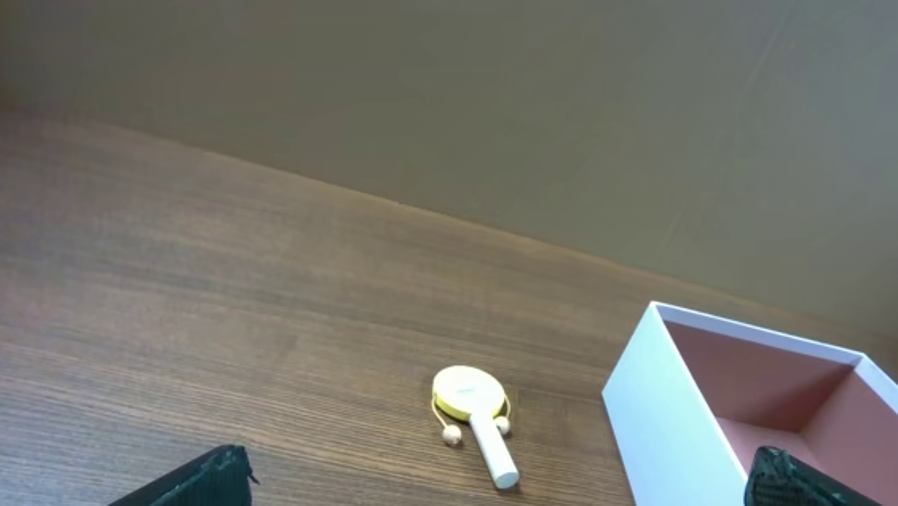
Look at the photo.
Counting only the direction the gripper points, the box located at (721,388) is ahead of the jaw tips by 259 millimetres.
The left/right gap between the gripper fingers and the box located at (721,388) measures 171 millimetres right.
